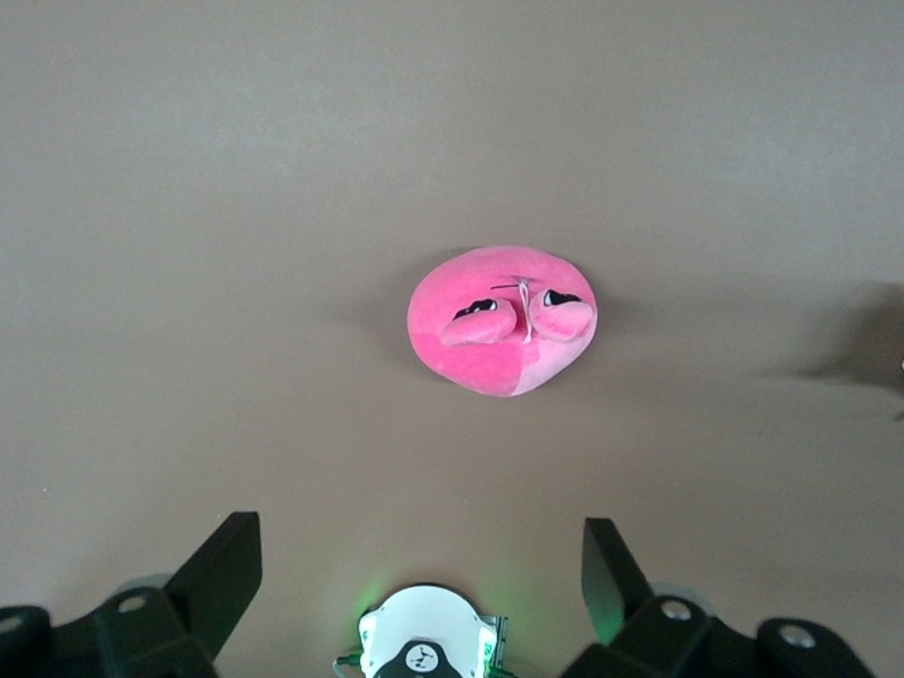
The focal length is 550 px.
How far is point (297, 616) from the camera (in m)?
0.746
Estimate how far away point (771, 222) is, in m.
0.586
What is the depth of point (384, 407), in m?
0.664
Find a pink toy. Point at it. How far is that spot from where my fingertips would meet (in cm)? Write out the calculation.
Where the fingertips would meet: pixel (421, 552), depth ≈ 16.4 cm
Pink toy: pixel (500, 317), depth ≈ 43.9 cm
Ahead = object depth − fingertip depth = 43.9 − 16.4 = 27.5 cm
Right of the fingertips ≈ 4.6 cm
Down from the fingertips ≈ -8.5 cm
Straight-line distance = √(ahead² + right² + down²) = √(27.5² + 4.6² + (-8.5)²) = 29.1 cm
